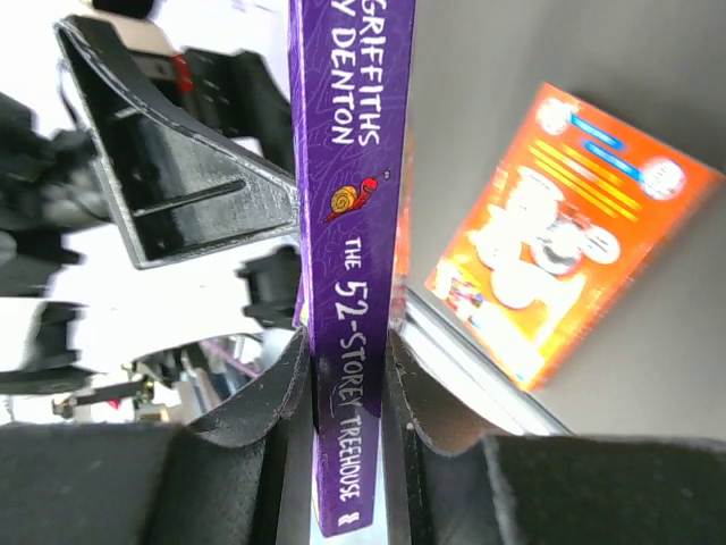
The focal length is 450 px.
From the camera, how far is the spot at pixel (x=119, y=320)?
Approximately 48.3 centimeters.
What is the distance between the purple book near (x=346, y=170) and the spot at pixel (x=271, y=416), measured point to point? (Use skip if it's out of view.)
Approximately 4.9 centimeters.
